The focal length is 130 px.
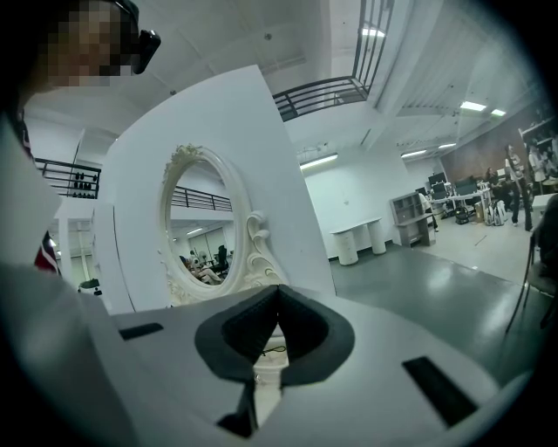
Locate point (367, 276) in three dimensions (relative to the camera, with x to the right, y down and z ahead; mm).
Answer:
(1450, 897, 1841)

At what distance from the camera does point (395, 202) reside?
246.7cm

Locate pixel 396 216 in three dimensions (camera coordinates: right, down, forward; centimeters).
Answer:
(270.3, -13.4, 245.5)

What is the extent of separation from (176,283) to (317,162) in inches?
120.06

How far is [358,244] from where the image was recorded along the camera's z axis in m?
2.74

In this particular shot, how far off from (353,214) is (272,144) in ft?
9.49

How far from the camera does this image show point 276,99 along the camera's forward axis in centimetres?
182.6

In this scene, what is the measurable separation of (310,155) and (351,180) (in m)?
1.12

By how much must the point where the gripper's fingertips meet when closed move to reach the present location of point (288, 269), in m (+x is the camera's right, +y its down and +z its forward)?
(0.036, 0.104, 0.313)

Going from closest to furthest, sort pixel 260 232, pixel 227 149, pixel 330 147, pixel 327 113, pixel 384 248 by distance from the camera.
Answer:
pixel 260 232, pixel 227 149, pixel 327 113, pixel 384 248, pixel 330 147

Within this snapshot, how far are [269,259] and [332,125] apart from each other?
8.988ft

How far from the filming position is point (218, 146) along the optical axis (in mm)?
468

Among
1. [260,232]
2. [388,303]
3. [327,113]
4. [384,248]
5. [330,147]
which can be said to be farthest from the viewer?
[330,147]

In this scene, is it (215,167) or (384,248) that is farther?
(384,248)

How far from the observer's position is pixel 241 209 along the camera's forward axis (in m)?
0.42

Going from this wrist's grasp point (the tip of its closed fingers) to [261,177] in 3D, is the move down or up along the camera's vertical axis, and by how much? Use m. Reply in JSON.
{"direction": "up", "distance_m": 0.205}

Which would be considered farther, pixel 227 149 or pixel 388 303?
pixel 388 303

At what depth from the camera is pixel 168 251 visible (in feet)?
1.78

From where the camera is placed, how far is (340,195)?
2.84 metres

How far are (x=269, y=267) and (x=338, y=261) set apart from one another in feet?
9.59

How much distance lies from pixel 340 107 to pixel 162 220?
2808 mm

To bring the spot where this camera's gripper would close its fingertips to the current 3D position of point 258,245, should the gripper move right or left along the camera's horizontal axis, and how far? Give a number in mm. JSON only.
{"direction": "left", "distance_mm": 59}

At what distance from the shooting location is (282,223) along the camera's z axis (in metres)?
0.43

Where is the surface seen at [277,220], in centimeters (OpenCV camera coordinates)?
(-0.6, -0.5, 42.9)

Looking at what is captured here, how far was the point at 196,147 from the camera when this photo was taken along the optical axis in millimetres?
457

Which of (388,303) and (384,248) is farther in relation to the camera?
(384,248)

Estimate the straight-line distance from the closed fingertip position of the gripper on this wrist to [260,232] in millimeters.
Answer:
304
